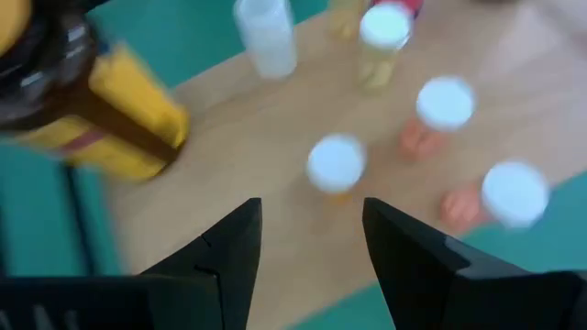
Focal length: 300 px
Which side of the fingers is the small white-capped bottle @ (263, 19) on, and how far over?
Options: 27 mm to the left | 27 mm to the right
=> 27 mm to the left
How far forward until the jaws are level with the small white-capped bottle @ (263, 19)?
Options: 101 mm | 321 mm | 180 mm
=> 101 mm
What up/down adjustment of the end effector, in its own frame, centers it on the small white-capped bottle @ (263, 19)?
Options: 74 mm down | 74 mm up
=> 74 mm up
